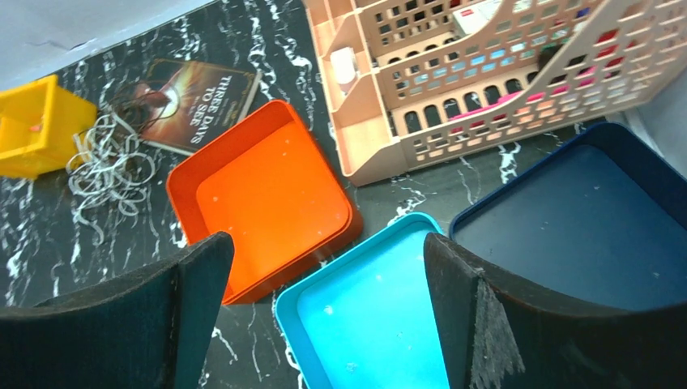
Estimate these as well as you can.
Need depth of pixel (637, 57) from the camera. 27.9 cm
I'd like the distance from the camera to pixel (157, 66). 56.1 cm
I'm trying to tell which is farther from the camera, pixel (600, 207) or pixel (270, 325). pixel (270, 325)
How far into the scene is pixel (394, 121), counting from the camera? 42.6 cm
How far would I have to move to get from pixel (394, 121) to pixel (448, 186) in a straight line? 10.3 cm
What distance separates pixel (448, 186) from the camera? 39.3 cm
does the camera sit more than 16 cm from pixel (334, 53)
Yes or no? yes
Tell me the distance between pixel (157, 66) and pixel (637, 57). 61.4 cm
